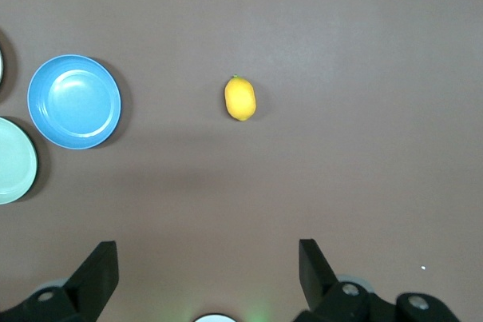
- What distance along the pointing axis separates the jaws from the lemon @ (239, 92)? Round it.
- roughly 44 cm
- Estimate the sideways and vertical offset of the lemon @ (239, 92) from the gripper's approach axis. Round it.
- right: 3 cm; up: 8 cm
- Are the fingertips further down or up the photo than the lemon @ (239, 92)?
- down
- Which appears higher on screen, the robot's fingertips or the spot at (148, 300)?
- the robot's fingertips
